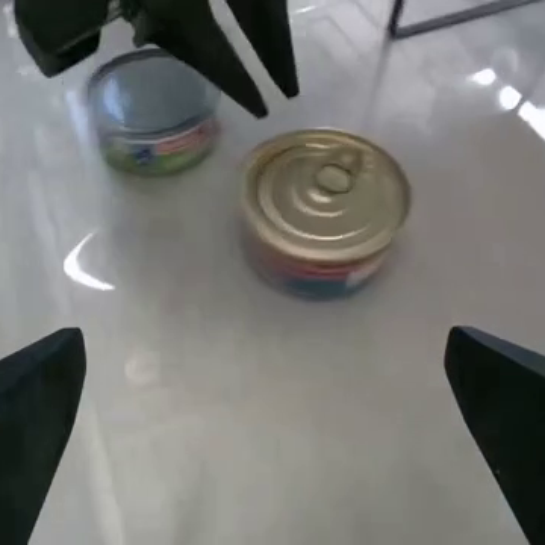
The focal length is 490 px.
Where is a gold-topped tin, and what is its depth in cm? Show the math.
Location: (327, 205)
Edge pixels: (325, 129), (325, 298)
Apparent size = 298 - 129 = 169 px
True size ≈ 8.9 cm
Depth = focal length · true size / apparent size = 490 · 8.9 / 169 = 25.8 cm
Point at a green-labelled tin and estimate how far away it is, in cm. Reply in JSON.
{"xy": [150, 112], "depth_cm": 30.0}
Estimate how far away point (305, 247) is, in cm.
23.4
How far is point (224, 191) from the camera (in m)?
0.309
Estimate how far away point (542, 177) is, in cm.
30.9
